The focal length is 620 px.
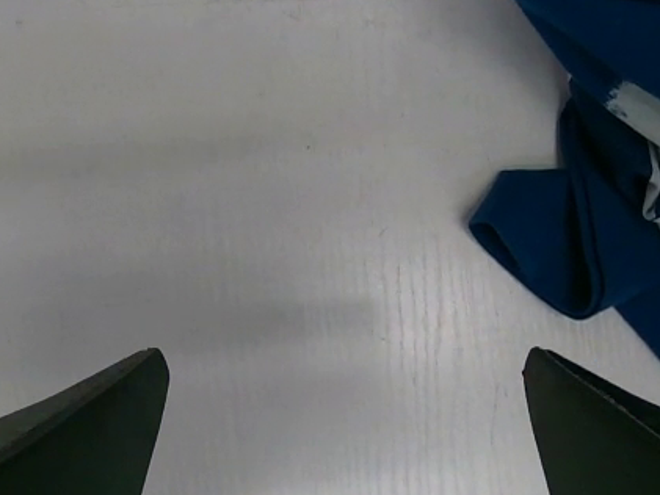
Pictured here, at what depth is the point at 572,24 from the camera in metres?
0.20

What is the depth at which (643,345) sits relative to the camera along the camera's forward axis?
0.818 feet

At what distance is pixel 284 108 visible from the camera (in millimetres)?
236

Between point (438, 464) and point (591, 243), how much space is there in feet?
0.35

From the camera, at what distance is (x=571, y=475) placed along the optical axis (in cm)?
11.6

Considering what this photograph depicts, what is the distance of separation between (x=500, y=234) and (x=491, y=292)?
25 mm

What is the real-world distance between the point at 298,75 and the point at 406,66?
0.04m

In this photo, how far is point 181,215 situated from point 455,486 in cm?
15.0

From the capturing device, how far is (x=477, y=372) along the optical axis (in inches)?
9.46

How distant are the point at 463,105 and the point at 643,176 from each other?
73 mm

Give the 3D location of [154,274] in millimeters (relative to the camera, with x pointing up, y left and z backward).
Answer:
(-10, 64, -228)

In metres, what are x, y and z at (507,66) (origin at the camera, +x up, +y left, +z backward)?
(0.072, -0.070, -0.247)

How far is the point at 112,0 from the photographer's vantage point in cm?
23.0

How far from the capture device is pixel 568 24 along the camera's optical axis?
20.2cm

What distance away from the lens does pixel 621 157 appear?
0.23 m

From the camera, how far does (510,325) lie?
243mm

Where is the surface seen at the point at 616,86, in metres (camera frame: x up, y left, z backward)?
(0.056, -0.100, -0.214)
